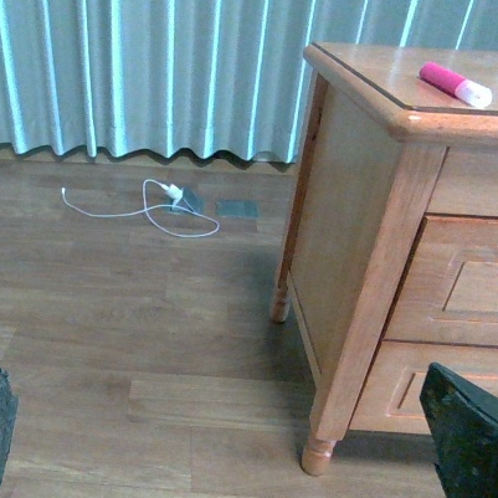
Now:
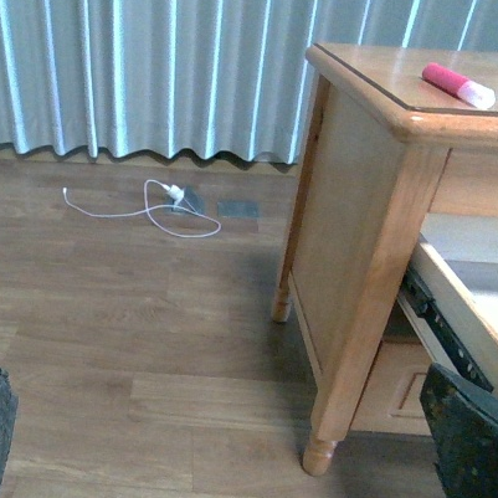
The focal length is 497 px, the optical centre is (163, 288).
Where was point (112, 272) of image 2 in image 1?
[111, 272]
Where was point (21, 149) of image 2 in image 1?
[20, 149]
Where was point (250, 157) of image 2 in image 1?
[248, 156]
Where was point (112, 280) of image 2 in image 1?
[111, 280]
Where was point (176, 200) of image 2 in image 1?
[175, 200]
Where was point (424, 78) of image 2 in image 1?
[421, 78]
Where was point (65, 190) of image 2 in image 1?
[63, 190]
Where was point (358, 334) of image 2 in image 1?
[356, 334]
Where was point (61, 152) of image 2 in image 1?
[60, 151]
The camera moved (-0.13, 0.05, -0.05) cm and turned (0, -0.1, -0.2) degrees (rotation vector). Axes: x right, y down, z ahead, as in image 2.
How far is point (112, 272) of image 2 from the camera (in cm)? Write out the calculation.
Match in image 1: (111, 272)
Lens distortion: small
With the camera's turn undone = (111, 272) rotated by (0, 0.1, 0.2) degrees = (112, 272)
Shift in x = 112 - 112 = 0 px, too small to triangulate
Depth by eye ≈ 115.3 cm
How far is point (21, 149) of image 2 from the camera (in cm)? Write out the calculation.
Match in image 1: (20, 149)
Lens distortion: small
With the camera's turn undone = (20, 149) rotated by (0, 0.1, 0.2) degrees = (21, 149)
Shift in x = 21 - 21 = 0 px, too small to triangulate
Depth by eye ≈ 174.8 cm
